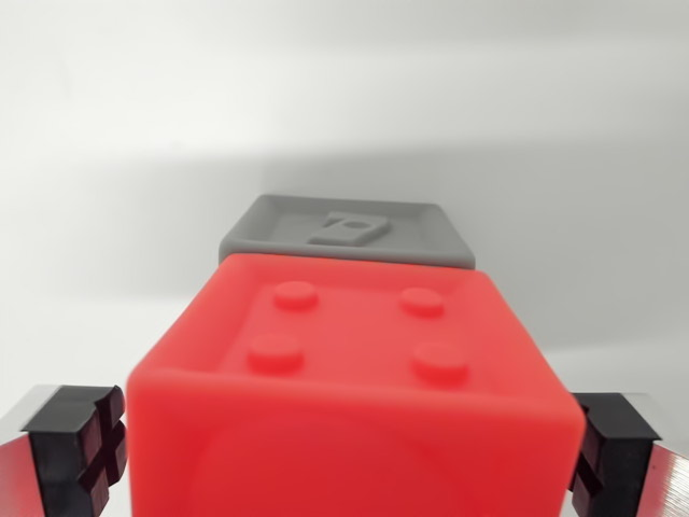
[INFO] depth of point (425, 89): 15.5 cm.
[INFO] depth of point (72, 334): 17.9 cm.
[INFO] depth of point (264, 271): 9.8 cm.
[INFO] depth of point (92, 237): 16.9 cm.
